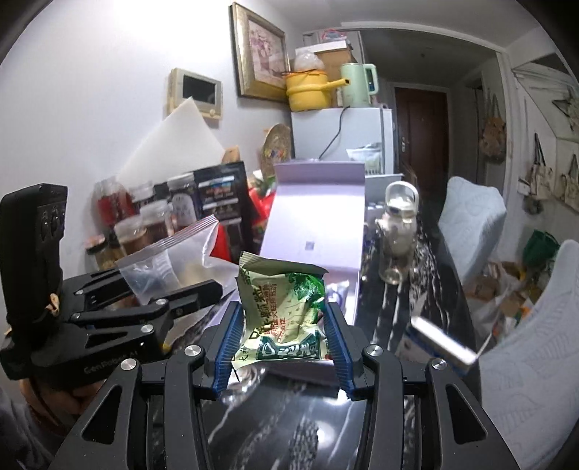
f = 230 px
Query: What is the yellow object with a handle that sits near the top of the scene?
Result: It is a yellow cooking pot.
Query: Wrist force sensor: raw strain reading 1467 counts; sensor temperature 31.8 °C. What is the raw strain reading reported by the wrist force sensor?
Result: 1467 counts
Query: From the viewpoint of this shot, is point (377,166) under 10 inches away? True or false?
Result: false
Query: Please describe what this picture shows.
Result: A gripper with blue-tipped jaws holds a green and white packet above a dark, glossy table cluttered with jars and an open lilac box, with covered chairs to the right and a doorway in the background.
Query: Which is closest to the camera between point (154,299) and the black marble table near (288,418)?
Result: point (154,299)
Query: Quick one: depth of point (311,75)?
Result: 34.8 inches
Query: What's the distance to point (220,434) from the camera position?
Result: 7.8 inches
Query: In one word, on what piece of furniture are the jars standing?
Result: Table
